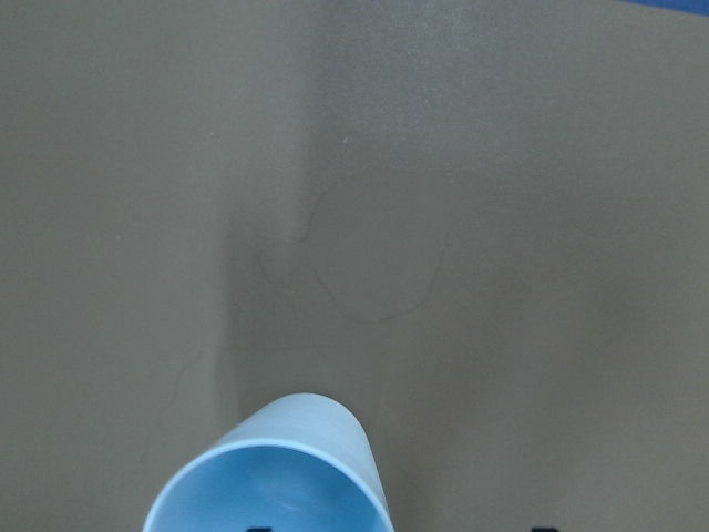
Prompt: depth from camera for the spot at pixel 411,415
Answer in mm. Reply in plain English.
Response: 227 millimeters.

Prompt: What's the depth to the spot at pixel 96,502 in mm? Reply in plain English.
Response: 234 millimeters from the camera.

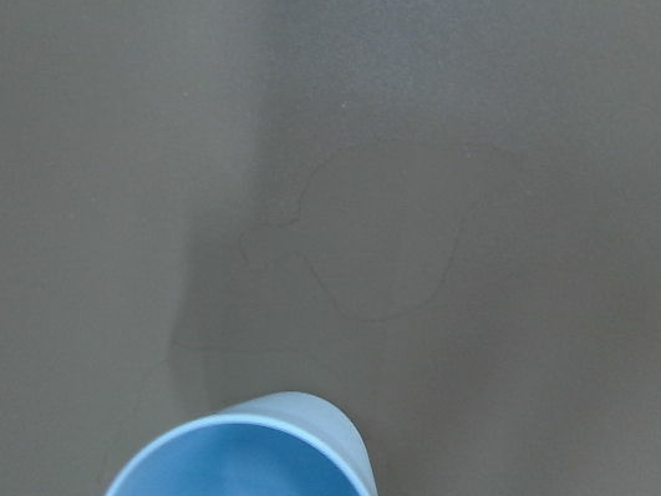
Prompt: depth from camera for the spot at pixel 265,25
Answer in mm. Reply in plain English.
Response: 211 millimeters.

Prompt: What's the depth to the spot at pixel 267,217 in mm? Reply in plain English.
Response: 217 millimeters from the camera.

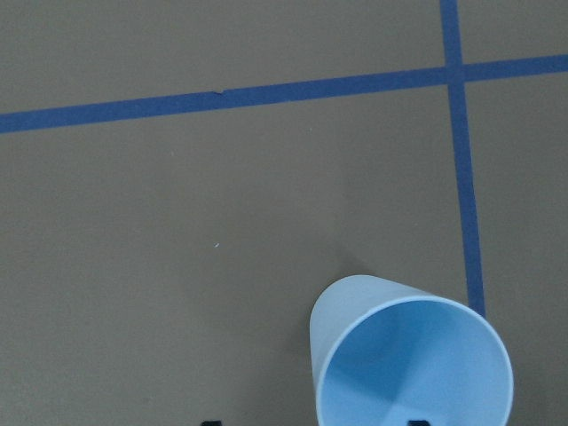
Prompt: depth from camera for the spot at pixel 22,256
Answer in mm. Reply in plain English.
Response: 223 millimeters.

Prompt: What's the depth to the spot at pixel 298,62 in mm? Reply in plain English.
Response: 228 millimeters from the camera.

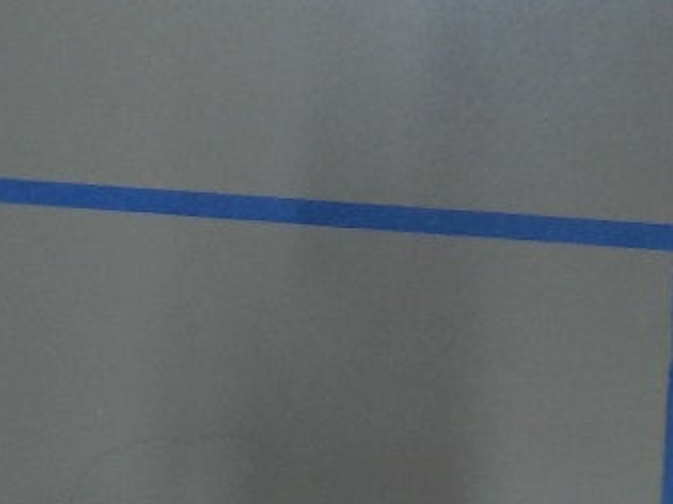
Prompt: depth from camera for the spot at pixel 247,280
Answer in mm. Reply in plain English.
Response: 351 millimeters.

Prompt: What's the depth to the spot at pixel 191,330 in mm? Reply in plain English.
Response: 353 millimeters from the camera.

